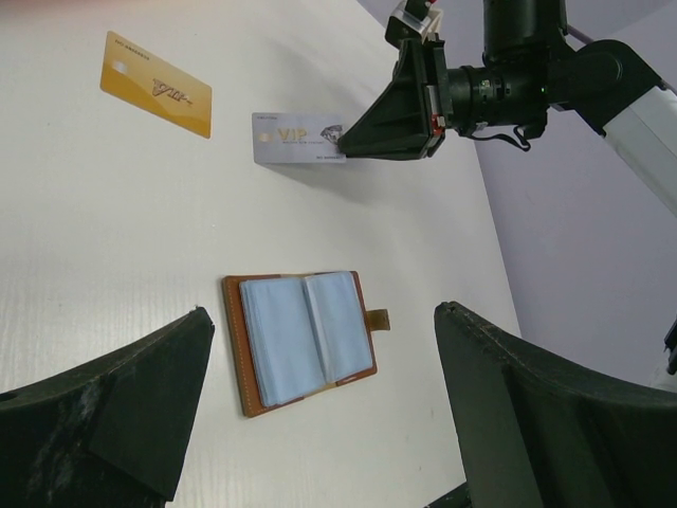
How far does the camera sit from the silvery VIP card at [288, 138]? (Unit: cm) about 40.4 cm
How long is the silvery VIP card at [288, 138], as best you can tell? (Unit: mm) about 81 mm
